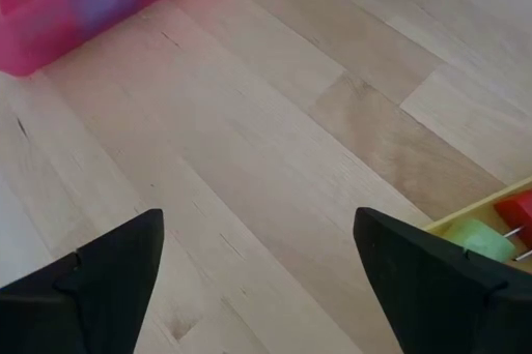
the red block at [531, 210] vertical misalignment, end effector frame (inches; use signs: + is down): 1.2
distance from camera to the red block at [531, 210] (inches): 7.2
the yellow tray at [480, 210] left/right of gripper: right
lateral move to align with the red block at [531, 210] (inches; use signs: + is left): -6.0
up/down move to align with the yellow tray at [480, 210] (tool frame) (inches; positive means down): 1.7
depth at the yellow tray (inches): 8.3
